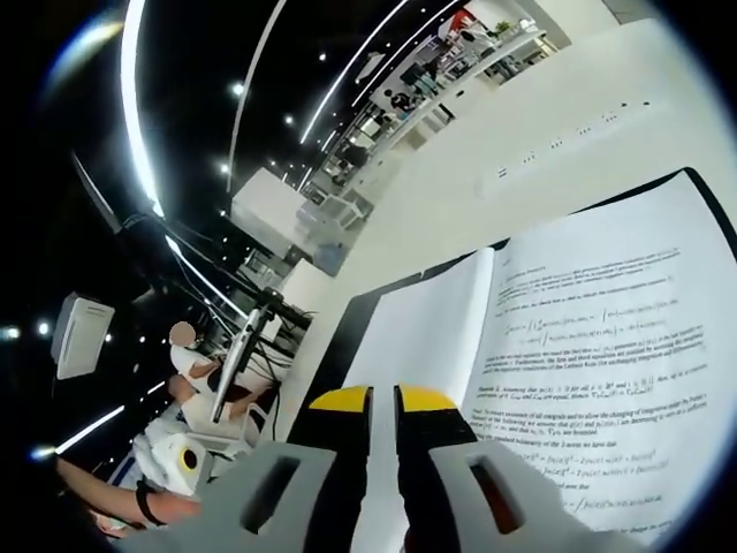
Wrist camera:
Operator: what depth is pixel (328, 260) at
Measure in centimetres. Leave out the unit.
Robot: 395.8
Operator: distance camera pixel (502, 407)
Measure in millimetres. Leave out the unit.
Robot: 108
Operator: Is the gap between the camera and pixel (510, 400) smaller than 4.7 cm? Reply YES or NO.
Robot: NO
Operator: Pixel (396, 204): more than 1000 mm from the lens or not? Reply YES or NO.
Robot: NO
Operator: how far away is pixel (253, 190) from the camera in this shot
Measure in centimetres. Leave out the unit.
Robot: 405.8
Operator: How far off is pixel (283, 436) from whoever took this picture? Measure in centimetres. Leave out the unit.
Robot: 32.8
